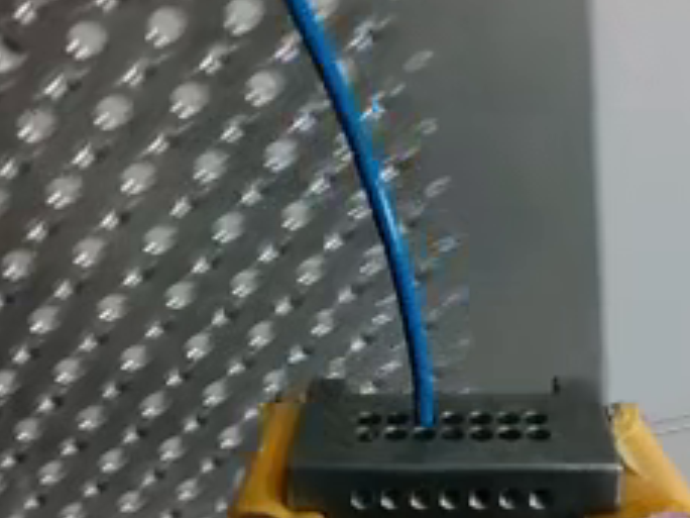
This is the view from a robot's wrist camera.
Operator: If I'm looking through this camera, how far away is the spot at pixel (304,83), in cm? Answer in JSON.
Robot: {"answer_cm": 25.2}
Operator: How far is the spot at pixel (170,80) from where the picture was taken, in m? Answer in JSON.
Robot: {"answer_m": 0.250}
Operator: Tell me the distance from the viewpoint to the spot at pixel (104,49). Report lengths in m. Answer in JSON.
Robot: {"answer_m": 0.244}
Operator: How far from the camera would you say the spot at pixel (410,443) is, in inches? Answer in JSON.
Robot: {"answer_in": 4.5}
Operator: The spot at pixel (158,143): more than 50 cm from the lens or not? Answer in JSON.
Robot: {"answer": false}
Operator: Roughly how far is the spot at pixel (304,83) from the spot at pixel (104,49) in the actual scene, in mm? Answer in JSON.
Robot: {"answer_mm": 51}
